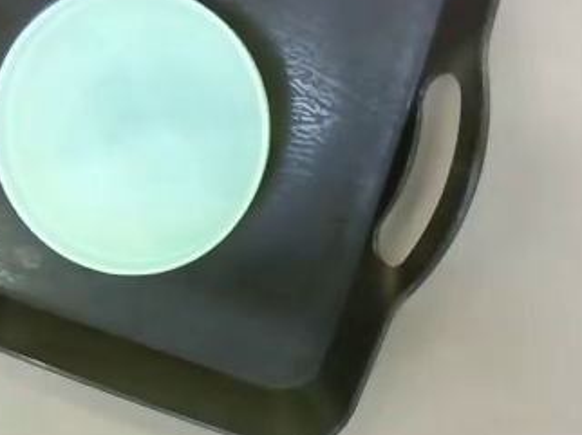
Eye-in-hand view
Input: does point x=282, y=381 exceed 17 centimetres in distance from the camera
Yes or no?
Output: Yes
Input: does the bowl @ x=127, y=127 exceed 17 centimetres in distance from the camera
Yes or no?
Output: Yes
Input: does point x=29, y=53 exceed 10 centimetres in distance from the camera
Yes or no?
Output: Yes
Input: does point x=87, y=249 exceed 60 centimetres in distance from the camera
Yes or no?
Output: No
Input: does point x=183, y=228 exceed 10 centimetres in distance from the camera
Yes or no?
Output: Yes
Input: does point x=89, y=322 exceed 20 centimetres in distance from the camera
Yes or no?
Output: Yes
